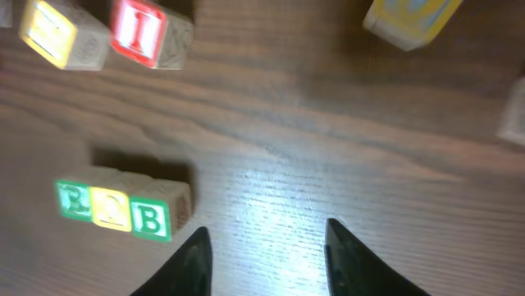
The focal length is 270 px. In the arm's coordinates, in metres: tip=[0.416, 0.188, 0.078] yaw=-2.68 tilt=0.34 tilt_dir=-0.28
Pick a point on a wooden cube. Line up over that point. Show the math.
Wooden cube: at (407, 21)
Going straight down, the gripper lands at: (292, 175)
Gap right in the picture ≈ 0.051 m
Gap up in the picture ≈ 0.083 m
Picture right, in the arm's axes = (cos(yaw), sin(yaw)) = (cos(-2.68), sin(-2.68)) = (-0.895, -0.445)
Picture up, in the arm's axes = (-sin(yaw), cos(yaw)) = (0.445, -0.895)
Move = gap right × picture right + gap up × picture up = 0.051 × (-0.895, -0.445) + 0.083 × (0.445, -0.895) = (-0.009, -0.097) m
New position = tip + move = (0.416, 0.188) + (-0.009, -0.097) = (0.407, 0.091) m
Length of the move = √((-0.009)² + (-0.097)²) = 0.097 m
Already lined up (within 0.02 m)? 0.097 ≥ 0.02, so no
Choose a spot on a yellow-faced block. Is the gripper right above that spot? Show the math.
Yellow-faced block: at (110, 201)
Going straight down, the gripper lands at: (292, 175)
Gap right in the picture ≈ -0.120 m
Gap up in the picture ≈ -0.019 m
Picture right, in the arm's axes = (cos(yaw), sin(yaw)) = (cos(-2.68), sin(-2.68)) = (-0.895, -0.445)
Picture up, in the arm's axes = (-sin(yaw), cos(yaw)) = (0.445, -0.895)
Move = gap right × picture right + gap up × picture up = -0.120 × (-0.895, -0.445) + (-0.019) × (0.445, -0.895) = (0.099, 0.070) m
New position = tip + move = (0.416, 0.188) + (0.099, 0.070) = (0.515, 0.258) m
Length of the move = √(0.099² + 0.070²) = 0.121 m
Lined up (within 0.02 m)? 0.121 ≥ 0.02, so no
